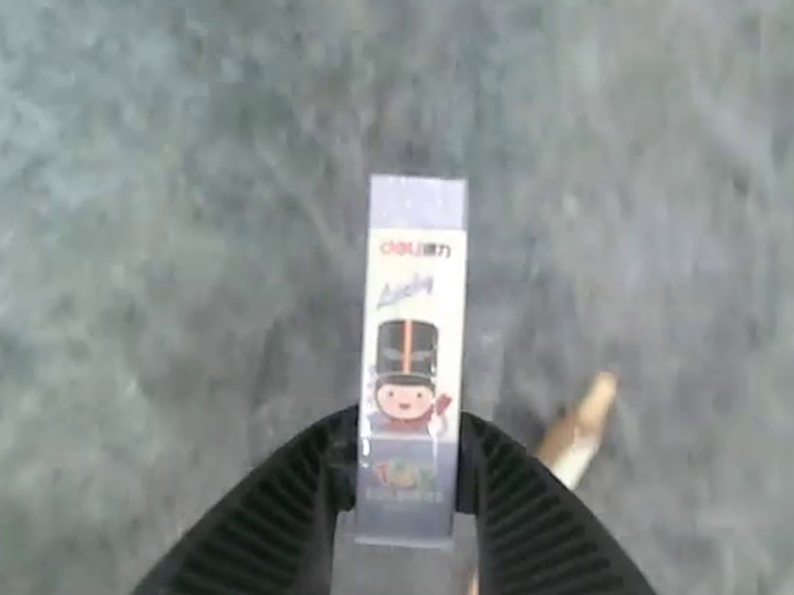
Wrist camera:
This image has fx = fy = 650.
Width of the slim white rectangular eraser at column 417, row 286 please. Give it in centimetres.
1.9 centimetres.
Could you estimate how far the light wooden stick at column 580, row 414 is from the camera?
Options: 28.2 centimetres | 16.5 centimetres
16.5 centimetres
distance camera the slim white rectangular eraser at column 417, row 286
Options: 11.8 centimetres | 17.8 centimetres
11.8 centimetres
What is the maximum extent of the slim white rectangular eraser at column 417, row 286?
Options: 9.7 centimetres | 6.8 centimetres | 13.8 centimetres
6.8 centimetres
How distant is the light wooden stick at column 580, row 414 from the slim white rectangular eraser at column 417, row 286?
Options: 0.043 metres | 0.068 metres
0.068 metres
